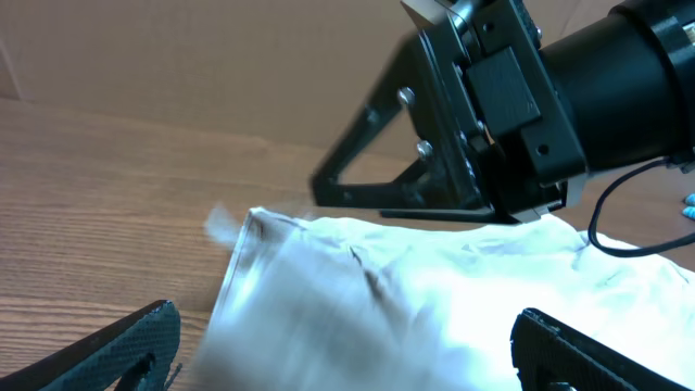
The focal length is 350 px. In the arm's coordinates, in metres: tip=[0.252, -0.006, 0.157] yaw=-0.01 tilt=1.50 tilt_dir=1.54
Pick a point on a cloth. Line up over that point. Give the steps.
Cloth: pixel (351, 298)
Spot straight below the gripper: below the image
Offset right in the image: about 0.036 m
Offset up in the image: about 0.164 m
Image right, in the arm's axes = (cos(yaw), sin(yaw)) = (cos(-0.01), sin(-0.01)) = (1.000, -0.010)
Image up, in the arm's axes = (-sin(yaw), cos(yaw)) = (0.010, 1.000)
Move = offset right * image right + offset up * image up = 0.036 * (1.000, -0.010) + 0.164 * (0.010, 1.000) = (0.038, 0.164) m
Goal = tip + move = (0.252, -0.006) + (0.038, 0.164) = (0.290, 0.158) m
Length of the move = sqrt(0.038^2 + 0.164^2) = 0.168 m
Lined up to begin with (within 0.02 m)? 0.168 >= 0.02, so no
